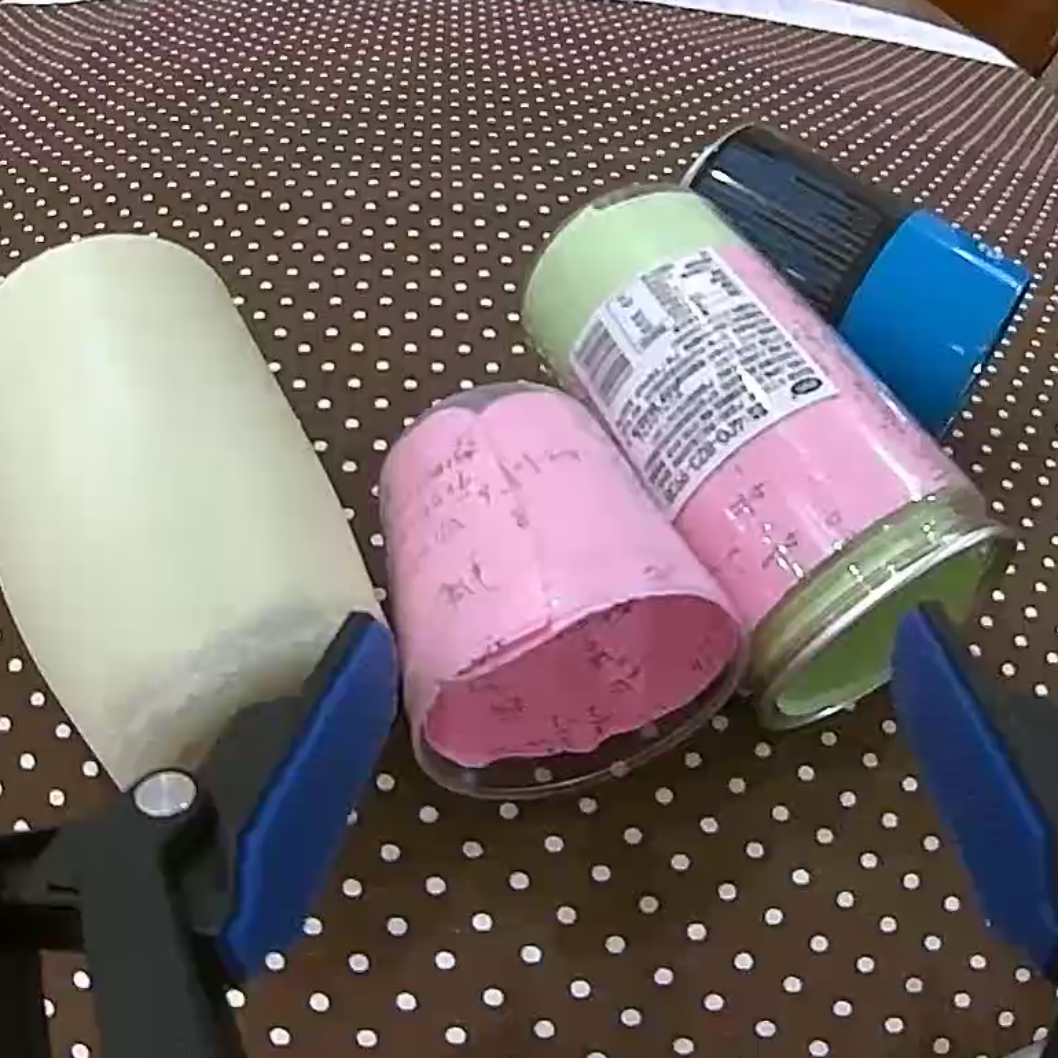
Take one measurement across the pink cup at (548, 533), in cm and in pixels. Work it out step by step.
True span ≈ 8.6 cm
Opposite edges: (522, 384), (592, 774)
Span in the image = √((592 - 522)² + (774 - 384)²) = 396 px
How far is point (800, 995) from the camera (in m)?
0.14
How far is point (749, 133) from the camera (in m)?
0.27
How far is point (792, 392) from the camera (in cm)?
17.7
